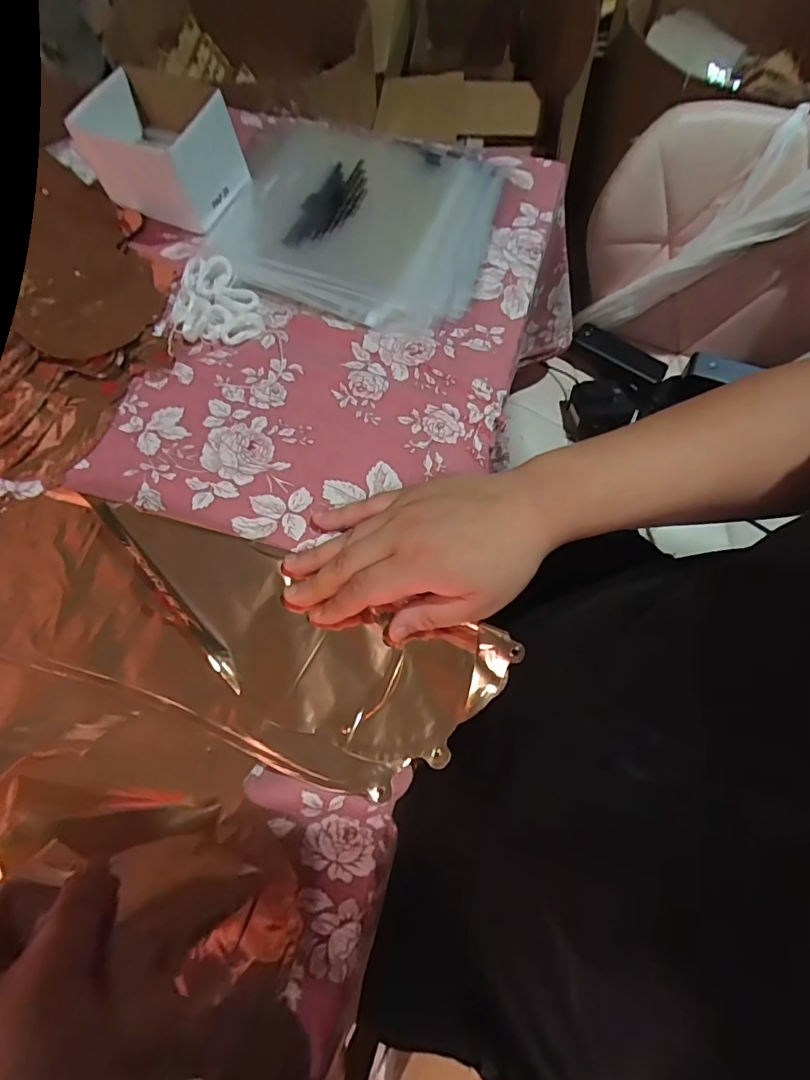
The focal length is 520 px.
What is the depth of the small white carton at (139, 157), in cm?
50.7
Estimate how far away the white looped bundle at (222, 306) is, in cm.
47.5
